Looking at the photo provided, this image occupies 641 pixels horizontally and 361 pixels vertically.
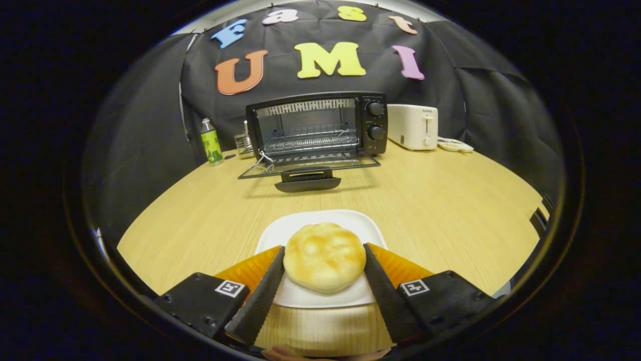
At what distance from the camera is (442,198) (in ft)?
0.732

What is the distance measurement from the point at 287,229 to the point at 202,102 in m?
0.966

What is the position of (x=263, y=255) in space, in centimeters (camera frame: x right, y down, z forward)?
(-5.1, 6.5, 12.0)

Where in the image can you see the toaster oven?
(316, 125)

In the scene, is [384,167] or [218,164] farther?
[218,164]

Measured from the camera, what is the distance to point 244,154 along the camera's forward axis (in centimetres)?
54.4

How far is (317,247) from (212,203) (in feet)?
0.915

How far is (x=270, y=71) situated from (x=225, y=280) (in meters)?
0.911

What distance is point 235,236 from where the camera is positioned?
19.5 cm

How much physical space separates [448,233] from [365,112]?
1.050 feet

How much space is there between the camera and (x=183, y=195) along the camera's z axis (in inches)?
12.84

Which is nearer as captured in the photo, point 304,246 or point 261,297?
point 261,297

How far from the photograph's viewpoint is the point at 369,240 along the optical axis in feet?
0.562

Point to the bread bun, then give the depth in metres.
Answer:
(324,256), 0.111 metres

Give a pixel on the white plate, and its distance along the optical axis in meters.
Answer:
[280, 231], 0.197 meters

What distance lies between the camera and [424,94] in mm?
641

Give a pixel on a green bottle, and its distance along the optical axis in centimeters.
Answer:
(211, 141), 47.4 centimeters

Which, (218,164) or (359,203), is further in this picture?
(218,164)

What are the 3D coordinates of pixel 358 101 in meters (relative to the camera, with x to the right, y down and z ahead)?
(0.078, -0.220, 0.316)

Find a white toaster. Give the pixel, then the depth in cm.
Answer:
(413,126), 39.4 cm

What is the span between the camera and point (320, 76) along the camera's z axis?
0.616 m

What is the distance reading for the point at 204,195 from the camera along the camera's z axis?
0.315 meters

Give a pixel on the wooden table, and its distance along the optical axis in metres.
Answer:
(450, 200), 0.214 metres
